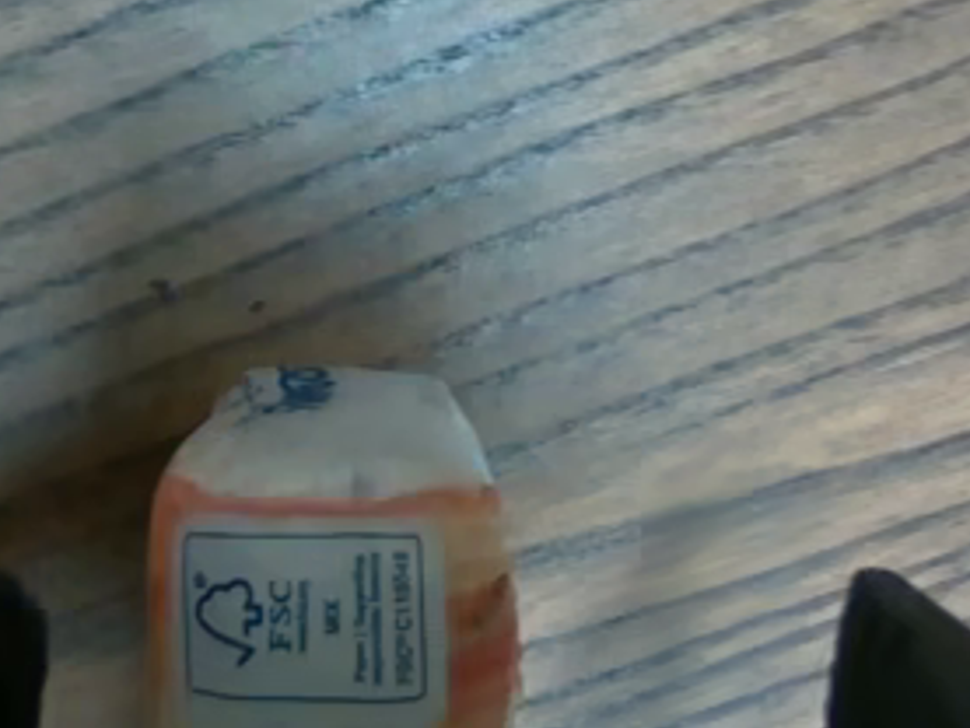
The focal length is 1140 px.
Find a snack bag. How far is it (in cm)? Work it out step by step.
Location: (334, 600)
Opposite edges: (152, 614), (513, 614)
Span in pixels = 513 − 152 = 361 px
Physical span ≈ 2.4 cm
Distance from the camera = focal length × physical span ÷ span in pixels = 1140 × 2.4 ÷ 361 = 7.6 cm
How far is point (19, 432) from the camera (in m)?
0.12
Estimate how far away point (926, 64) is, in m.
0.14
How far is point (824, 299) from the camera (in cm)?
13.3
